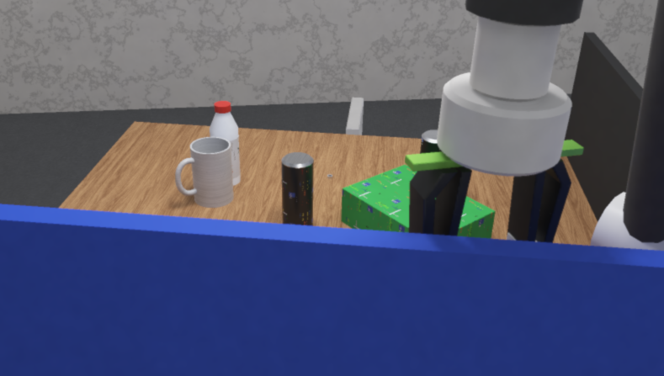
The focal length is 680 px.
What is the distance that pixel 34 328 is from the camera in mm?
510

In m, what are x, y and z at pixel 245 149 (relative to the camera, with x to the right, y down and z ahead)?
(-0.185, -0.082, 1.450)

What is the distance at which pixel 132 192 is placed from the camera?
1.276 m

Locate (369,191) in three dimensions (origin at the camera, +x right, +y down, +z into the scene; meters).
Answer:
(0.063, 0.006, 1.161)

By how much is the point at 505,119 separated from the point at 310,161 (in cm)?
70.3

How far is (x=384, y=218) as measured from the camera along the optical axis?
3.618ft

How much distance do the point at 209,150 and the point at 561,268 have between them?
2.956ft

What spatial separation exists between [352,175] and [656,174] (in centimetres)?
71.8

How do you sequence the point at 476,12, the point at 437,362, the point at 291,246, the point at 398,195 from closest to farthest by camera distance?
the point at 476,12 → the point at 291,246 → the point at 437,362 → the point at 398,195

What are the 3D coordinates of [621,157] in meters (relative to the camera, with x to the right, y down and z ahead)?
(0.476, -0.050, 1.121)

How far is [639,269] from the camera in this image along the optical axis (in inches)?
17.17

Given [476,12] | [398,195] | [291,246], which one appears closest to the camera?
[476,12]

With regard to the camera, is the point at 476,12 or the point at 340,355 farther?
the point at 340,355

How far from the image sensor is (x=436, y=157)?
0.463 metres

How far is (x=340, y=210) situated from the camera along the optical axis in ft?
4.052

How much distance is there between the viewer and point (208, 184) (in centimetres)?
121.0

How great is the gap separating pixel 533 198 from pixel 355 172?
888 millimetres

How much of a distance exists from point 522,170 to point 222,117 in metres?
0.879

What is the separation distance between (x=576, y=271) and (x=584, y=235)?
2.592 ft

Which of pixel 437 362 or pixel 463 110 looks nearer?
pixel 463 110

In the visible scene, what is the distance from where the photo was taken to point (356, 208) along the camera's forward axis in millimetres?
1154

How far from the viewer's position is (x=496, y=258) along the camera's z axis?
0.442 metres
